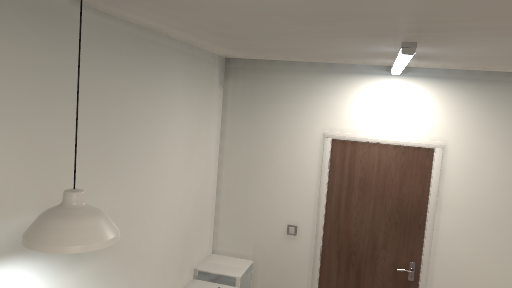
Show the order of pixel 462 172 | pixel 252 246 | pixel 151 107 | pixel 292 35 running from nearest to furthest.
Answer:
1. pixel 292 35
2. pixel 151 107
3. pixel 462 172
4. pixel 252 246

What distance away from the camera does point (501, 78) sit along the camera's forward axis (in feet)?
10.375

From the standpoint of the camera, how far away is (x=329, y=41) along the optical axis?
2378 mm

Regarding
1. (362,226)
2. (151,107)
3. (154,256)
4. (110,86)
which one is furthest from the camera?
(362,226)

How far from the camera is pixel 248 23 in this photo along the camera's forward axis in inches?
79.74

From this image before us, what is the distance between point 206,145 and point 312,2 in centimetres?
209.5

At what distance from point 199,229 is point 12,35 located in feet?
7.484

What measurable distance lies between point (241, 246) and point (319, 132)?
3.960 ft

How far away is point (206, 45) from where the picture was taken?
297.3 cm

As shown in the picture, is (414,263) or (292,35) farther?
(414,263)

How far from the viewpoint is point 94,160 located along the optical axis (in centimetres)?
206.3

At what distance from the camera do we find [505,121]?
3.175 m

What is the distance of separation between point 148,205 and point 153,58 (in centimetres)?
88.0

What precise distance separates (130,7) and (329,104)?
2.007 meters

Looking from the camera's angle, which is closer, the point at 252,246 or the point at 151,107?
the point at 151,107

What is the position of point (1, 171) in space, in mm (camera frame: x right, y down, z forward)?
(-908, 98, 1543)

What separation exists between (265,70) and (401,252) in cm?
183.5

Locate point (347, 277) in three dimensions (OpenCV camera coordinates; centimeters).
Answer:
(75.3, 109.9, 356.0)

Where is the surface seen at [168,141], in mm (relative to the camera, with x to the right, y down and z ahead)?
(-567, -16, 2804)

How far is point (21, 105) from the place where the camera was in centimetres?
160.1

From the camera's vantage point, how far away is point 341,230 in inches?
139.58

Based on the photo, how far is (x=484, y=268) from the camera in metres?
3.283
